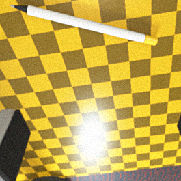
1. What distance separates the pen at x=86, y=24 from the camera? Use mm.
162 mm
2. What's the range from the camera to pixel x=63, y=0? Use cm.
15.7 cm
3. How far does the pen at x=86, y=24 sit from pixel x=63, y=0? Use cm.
2.8 cm
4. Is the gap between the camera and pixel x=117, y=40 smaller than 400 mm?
yes
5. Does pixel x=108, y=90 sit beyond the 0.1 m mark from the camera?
yes
